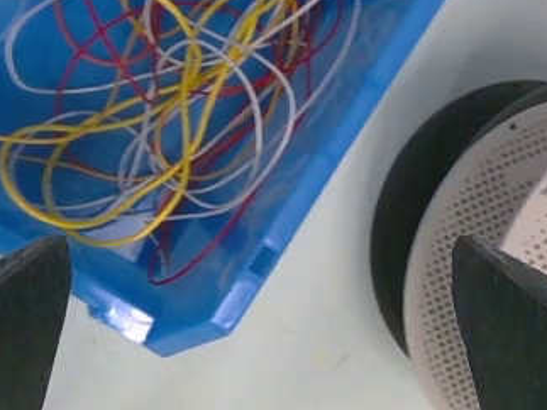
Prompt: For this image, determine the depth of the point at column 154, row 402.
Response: 37.5 cm

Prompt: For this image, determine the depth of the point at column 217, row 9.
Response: 34.1 cm

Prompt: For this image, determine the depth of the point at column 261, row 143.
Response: 31.8 cm

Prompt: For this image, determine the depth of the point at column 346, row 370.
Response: 40.0 cm

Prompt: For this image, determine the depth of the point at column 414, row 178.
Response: 36.5 cm

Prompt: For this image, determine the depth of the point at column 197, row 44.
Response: 31.6 cm

